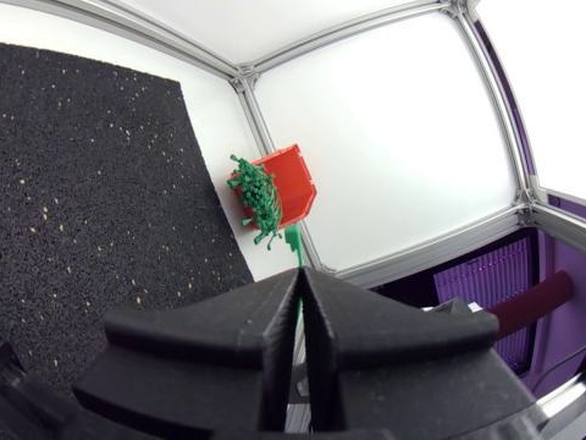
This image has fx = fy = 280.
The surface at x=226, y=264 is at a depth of 43.9 cm.
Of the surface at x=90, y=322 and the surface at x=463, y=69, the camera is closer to the surface at x=90, y=322.
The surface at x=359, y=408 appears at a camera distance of 3.1 cm.
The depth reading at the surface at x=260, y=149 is 81.0 cm.
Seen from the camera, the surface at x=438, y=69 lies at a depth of 65.9 cm.
